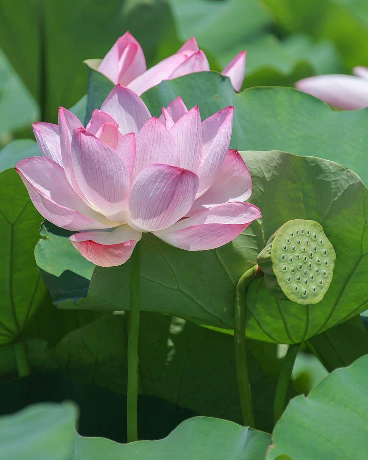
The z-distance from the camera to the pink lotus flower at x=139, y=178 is 0.747 m.
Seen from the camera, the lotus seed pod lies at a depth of 0.810 m.
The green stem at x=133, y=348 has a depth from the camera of 0.807 m.
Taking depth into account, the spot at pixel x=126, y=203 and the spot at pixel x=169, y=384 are 0.273 m apart.
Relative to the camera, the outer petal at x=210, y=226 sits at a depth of 0.767 m.
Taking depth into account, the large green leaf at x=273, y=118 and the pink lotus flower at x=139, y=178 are 0.319 m apart.
